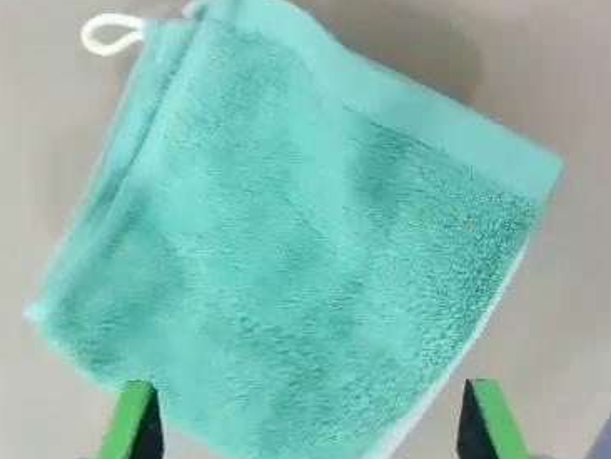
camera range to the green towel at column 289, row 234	9 inches.
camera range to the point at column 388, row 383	9 inches.
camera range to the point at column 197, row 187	10 inches.
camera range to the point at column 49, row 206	12 inches.
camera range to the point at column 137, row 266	10 inches.
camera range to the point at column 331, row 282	9 inches.
